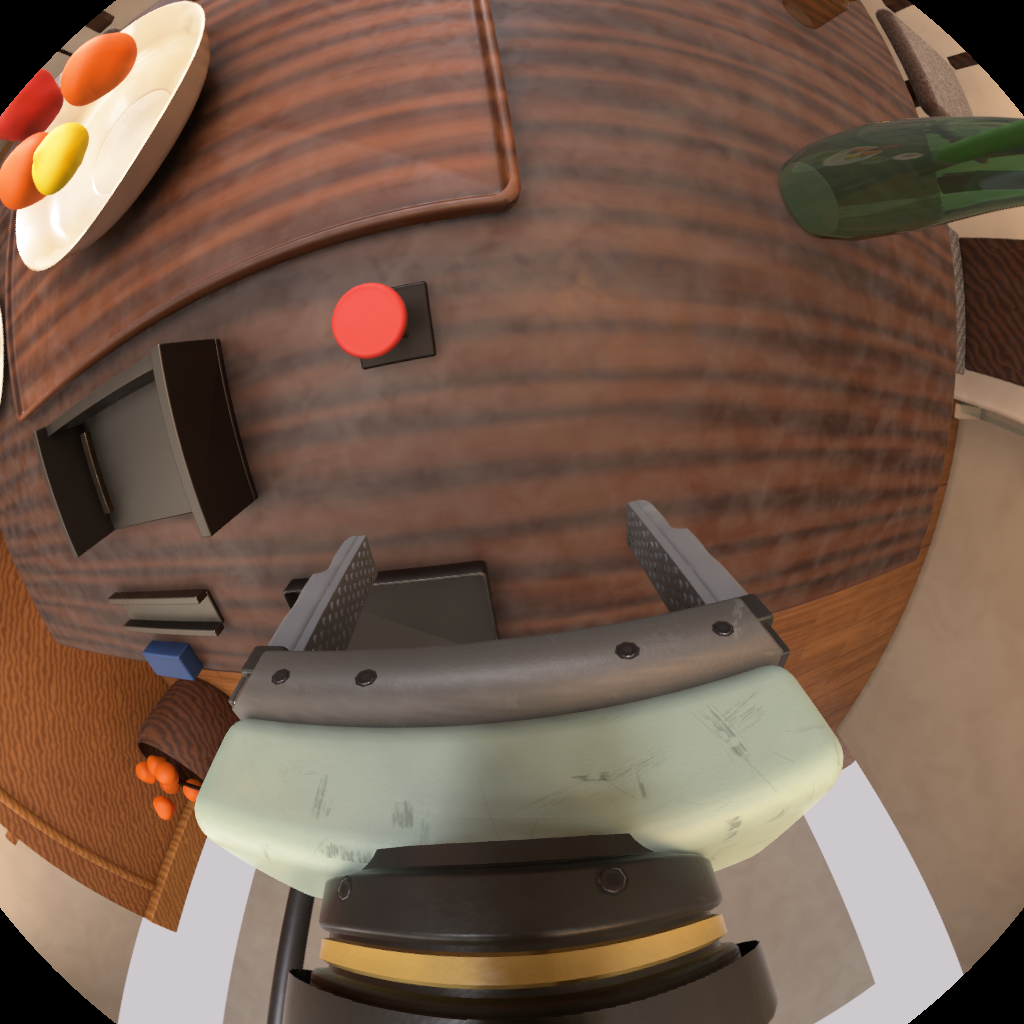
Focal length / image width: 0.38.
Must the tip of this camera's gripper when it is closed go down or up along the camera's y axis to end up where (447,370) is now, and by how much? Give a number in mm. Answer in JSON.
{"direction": "up", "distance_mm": 138}

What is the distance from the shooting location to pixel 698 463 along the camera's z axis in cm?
37.9

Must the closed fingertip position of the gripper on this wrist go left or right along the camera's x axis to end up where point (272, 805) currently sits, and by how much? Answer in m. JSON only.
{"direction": "left", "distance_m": 0.031}

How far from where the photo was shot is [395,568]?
411 mm

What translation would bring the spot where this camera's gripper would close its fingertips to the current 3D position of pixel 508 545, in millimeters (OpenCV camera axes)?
(2, 23, 243)

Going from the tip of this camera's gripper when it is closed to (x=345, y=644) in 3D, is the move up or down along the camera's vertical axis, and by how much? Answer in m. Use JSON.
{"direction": "down", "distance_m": 0.034}

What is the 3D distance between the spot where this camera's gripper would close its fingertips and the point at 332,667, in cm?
10.0

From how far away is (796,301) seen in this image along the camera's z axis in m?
0.305

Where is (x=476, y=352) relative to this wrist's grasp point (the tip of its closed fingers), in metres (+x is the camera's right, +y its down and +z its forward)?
(-0.026, -0.153, 0.162)

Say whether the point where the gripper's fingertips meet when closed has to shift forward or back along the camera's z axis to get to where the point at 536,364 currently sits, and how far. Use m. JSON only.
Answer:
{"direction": "forward", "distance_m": 0.169}

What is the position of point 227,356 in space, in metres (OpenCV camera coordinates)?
(-0.291, -0.159, 0.303)

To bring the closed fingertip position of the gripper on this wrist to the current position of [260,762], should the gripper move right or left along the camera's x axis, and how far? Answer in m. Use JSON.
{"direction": "left", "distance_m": 0.037}

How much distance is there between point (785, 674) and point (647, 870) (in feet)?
0.140

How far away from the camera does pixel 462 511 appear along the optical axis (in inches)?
15.26

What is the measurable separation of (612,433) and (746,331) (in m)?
0.186

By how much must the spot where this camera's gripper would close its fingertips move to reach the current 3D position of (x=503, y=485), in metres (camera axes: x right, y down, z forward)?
(-0.002, -0.037, 0.215)

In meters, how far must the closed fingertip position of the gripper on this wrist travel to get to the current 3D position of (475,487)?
0.219

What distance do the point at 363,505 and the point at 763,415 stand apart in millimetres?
440

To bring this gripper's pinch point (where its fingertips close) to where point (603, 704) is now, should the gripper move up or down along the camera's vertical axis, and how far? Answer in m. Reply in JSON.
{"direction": "down", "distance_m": 0.021}

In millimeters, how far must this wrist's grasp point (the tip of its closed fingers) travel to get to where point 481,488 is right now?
219
